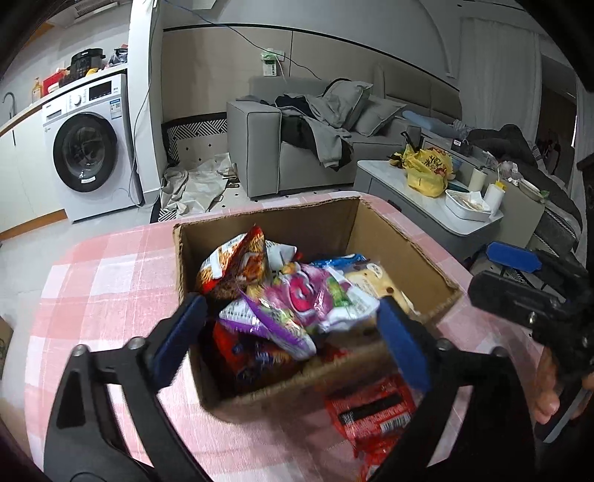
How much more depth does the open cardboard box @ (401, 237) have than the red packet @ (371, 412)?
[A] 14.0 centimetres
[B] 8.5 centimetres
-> B
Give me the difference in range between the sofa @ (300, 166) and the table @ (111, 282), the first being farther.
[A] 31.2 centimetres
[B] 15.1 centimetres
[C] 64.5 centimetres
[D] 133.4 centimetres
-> D
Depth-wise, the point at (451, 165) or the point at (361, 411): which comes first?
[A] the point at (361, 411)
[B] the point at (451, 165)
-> A
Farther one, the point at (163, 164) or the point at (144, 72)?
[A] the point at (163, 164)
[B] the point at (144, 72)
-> A
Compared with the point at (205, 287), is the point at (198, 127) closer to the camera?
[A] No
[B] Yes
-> A
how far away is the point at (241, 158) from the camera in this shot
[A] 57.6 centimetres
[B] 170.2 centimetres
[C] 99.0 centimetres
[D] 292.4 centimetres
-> B
